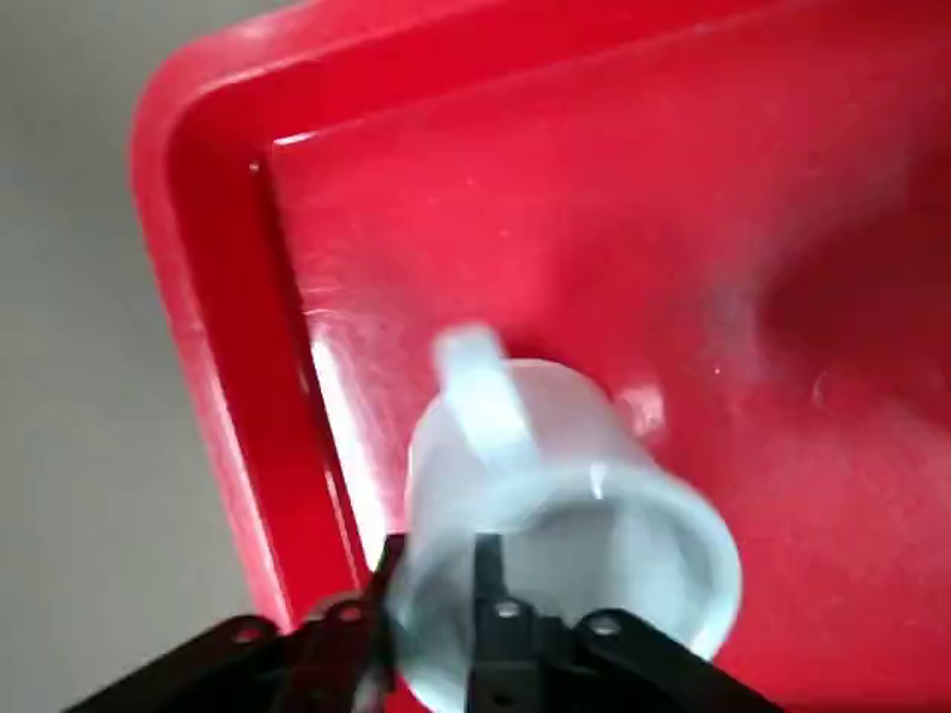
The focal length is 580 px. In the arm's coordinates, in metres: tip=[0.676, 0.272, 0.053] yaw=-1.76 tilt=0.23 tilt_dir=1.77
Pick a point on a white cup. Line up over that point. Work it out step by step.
White cup: at (523, 453)
Going straight down, the gripper lands at: (445, 560)
Offset right in the picture ≈ 0.021 m
Offset up in the picture ≈ 0.033 m
Picture right, in the arm's axes = (cos(yaw), sin(yaw)) = (cos(-1.76), sin(-1.76)) = (-0.188, -0.982)
Picture up, in the arm's axes = (-sin(yaw), cos(yaw)) = (0.982, -0.188)
Move = offset right · picture right + offset up · picture up = 0.021 · (-0.188, -0.982) + 0.033 · (0.982, -0.188) = (0.028, -0.027) m
Goal = tip + move = (0.676, 0.272) + (0.028, -0.027) = (0.704, 0.245) m
Length of the move = √(0.028² + (-0.027)²) = 0.039 m
Already lined up (within 0.02 m)? 0.039 ≥ 0.02, so no
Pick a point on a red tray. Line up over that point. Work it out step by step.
Red tray: at (688, 199)
Going straight down, the gripper lands at: (445, 560)
Offset right in the picture ≈ 0.063 m
Offset up in the picture ≈ 0.096 m
Picture right, in the arm's axes = (cos(yaw), sin(yaw)) = (cos(-1.76), sin(-1.76)) = (-0.188, -0.982)
Picture up, in the arm's axes = (-sin(yaw), cos(yaw)) = (0.982, -0.188)
Move = offset right · picture right + offset up · picture up = 0.063 · (-0.188, -0.982) + 0.096 · (0.982, -0.188) = (0.082, -0.080) m
Goal = tip + move = (0.676, 0.272) + (0.082, -0.080) = (0.758, 0.192) m
Length of the move = √(0.082² + (-0.080)²) = 0.115 m
Already lined up (within 0.02 m)? 0.115 ≥ 0.02, so no
